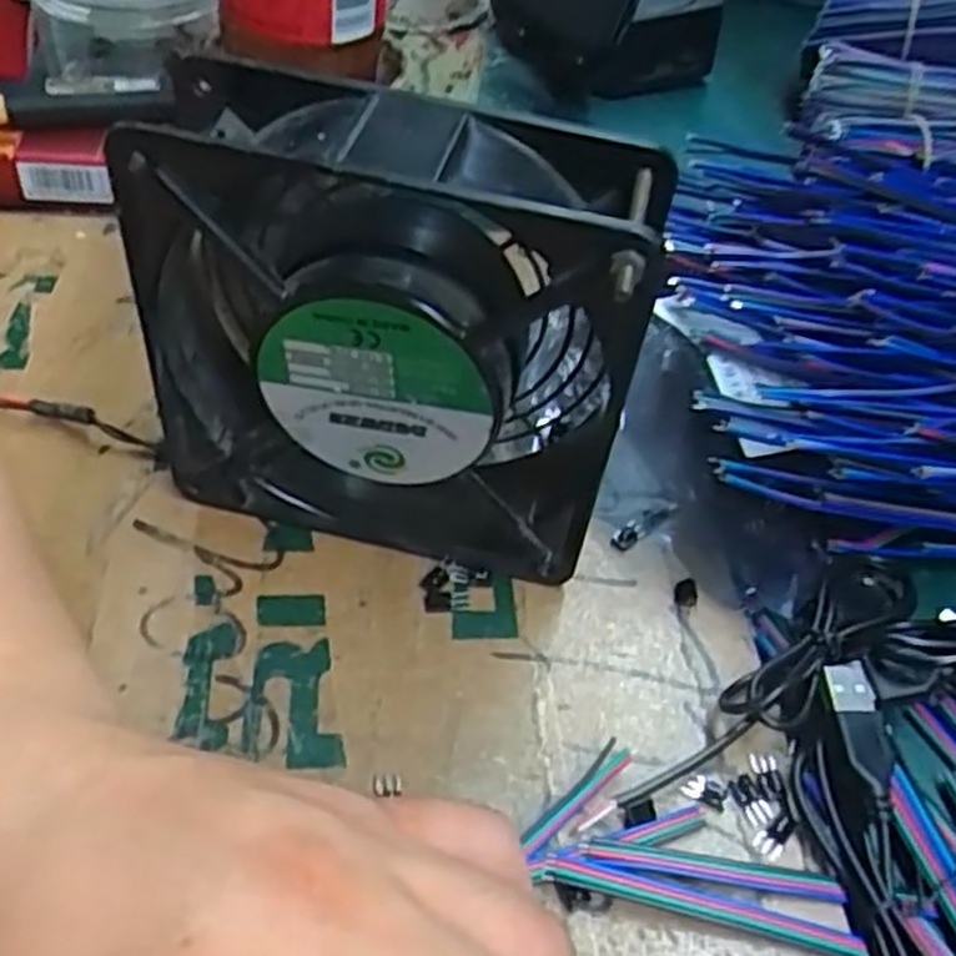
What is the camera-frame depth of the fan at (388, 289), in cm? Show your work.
Edges: (106, 147), (664, 279)
Physical size across the view ≈ 15.0 cm
Size in pixels = √((664 - 106)² + (279 - 147)²) = 573 px
Focal length ≈ 940 px
Depth = focal length × physical size / size in pixels = 940 × 15.0 / 573 = 24.6 cm
